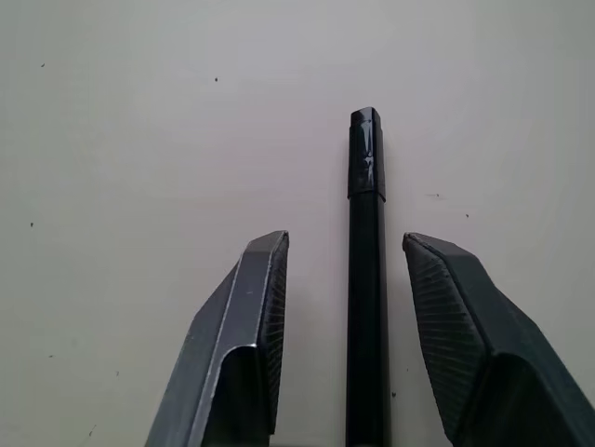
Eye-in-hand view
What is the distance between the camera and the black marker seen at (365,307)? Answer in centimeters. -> It's 10.0 cm away.
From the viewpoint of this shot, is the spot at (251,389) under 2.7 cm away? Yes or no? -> No
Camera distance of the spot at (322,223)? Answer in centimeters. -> About 12.3 cm from the camera.
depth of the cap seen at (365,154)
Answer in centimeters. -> Approximately 11.6 cm.
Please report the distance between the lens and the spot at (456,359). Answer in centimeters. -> It's roughly 6.8 cm from the lens.
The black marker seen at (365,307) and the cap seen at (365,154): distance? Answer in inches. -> They're about 1.9 in apart.
